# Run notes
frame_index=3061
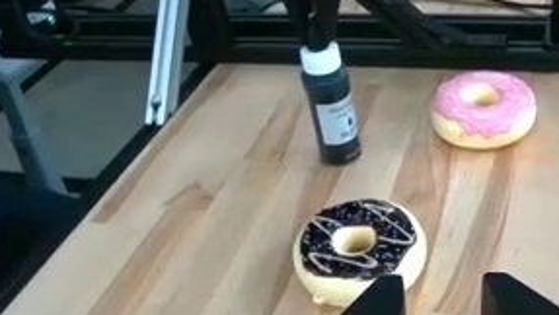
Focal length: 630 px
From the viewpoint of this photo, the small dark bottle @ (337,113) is 47.4 cm away.
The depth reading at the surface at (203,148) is 55.9 cm.
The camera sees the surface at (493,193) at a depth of 43.3 cm.
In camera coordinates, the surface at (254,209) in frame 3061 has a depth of 48.0 cm.
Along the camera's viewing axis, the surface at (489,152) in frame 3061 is 46.9 cm out.
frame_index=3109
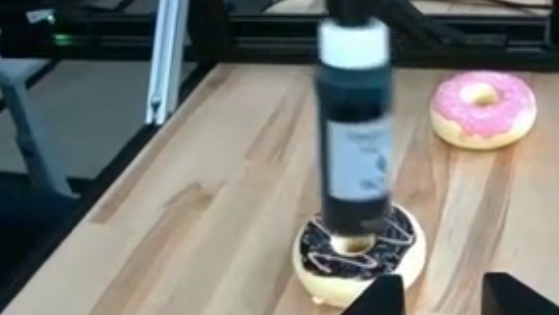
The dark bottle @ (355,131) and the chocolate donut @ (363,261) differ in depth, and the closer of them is the dark bottle.
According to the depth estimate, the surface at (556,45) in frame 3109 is 53.4 cm from the camera.
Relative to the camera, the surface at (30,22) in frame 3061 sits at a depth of 76.0 cm.
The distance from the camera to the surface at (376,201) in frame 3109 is 28.8 cm.
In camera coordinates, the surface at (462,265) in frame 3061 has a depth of 38.7 cm.
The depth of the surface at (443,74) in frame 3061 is 57.3 cm.
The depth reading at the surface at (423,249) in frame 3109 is 38.3 cm.
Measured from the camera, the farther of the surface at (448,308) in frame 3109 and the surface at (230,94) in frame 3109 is the surface at (230,94) in frame 3109.
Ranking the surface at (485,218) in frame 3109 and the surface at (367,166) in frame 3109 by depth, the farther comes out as the surface at (485,218) in frame 3109.
